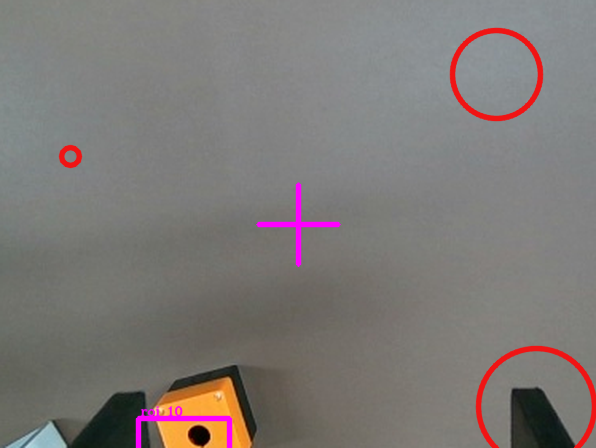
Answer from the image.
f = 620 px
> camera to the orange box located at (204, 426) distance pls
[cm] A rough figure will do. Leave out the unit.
62
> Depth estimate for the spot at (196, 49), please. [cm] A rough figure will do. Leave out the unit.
62
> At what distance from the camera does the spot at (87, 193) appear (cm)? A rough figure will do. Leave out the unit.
66
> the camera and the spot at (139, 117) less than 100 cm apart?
Yes.
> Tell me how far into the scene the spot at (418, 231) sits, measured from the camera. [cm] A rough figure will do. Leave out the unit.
62
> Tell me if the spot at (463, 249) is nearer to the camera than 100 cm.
Yes.
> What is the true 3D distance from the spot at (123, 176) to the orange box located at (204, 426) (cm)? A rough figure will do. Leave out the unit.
26
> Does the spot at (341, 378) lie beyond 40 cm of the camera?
Yes.
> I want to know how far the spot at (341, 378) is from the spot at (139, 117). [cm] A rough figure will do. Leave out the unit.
34
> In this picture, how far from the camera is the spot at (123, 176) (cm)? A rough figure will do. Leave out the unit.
65
